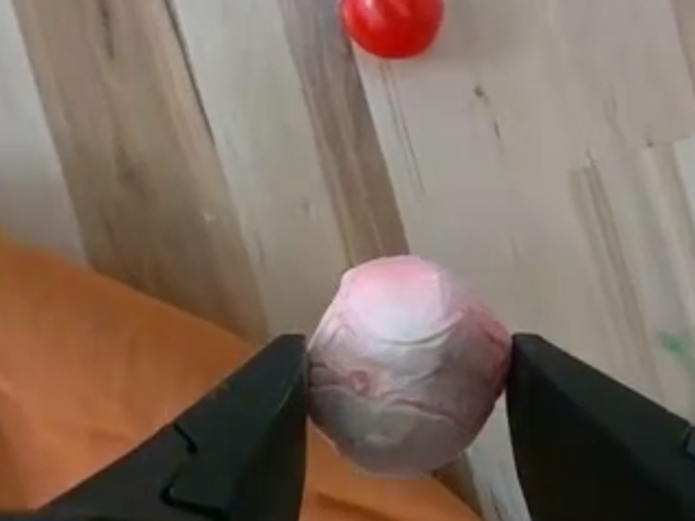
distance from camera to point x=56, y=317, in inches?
around 6.7 inches
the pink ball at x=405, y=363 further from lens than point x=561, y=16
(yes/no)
no
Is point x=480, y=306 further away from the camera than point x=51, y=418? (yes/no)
no
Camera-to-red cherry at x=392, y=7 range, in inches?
around 7.0 inches
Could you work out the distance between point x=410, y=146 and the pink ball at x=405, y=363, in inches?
around 4.4 inches
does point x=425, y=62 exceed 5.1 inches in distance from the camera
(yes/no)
yes
